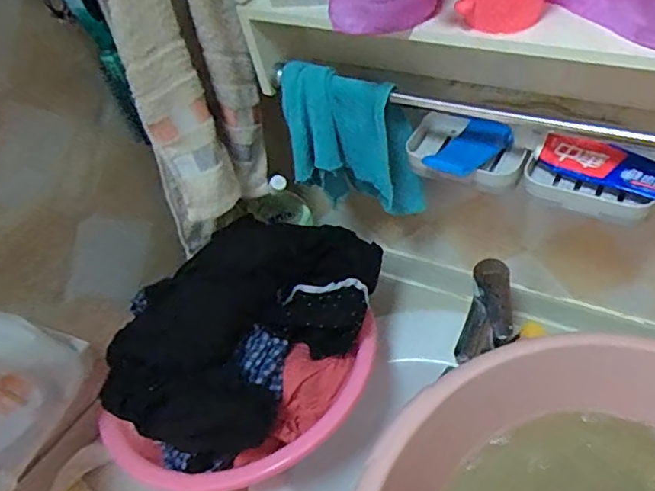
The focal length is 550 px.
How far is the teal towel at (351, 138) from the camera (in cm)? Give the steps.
Edges: (285, 64), (422, 210)
Real size: about 23.3 cm
Apparent size = sqrt((422 - 285)^2 + (210 - 64)^2) = 200 px
Depth = focal length * real size / apparent size = 550 * 23.3 / 200 = 64.1 cm
